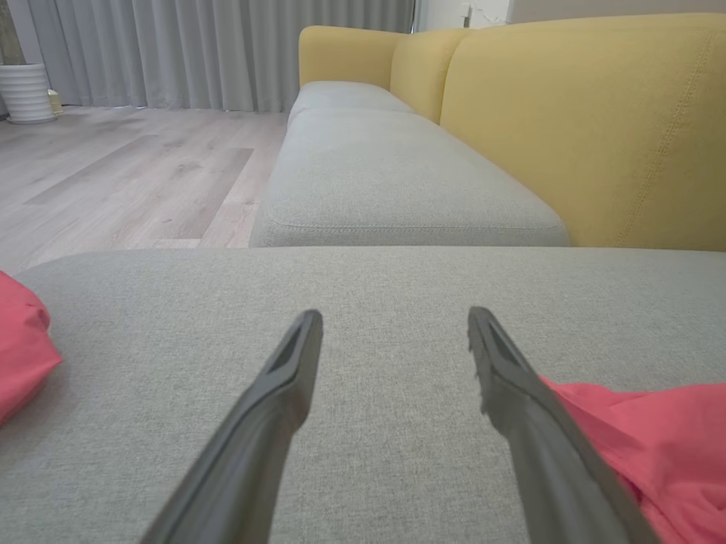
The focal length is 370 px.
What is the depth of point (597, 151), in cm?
65.5
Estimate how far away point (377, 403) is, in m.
0.234
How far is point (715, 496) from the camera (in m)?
0.163
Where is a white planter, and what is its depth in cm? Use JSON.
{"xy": [20, 80], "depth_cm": 230.0}
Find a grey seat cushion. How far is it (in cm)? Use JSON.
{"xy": [632, 319], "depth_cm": 32.6}
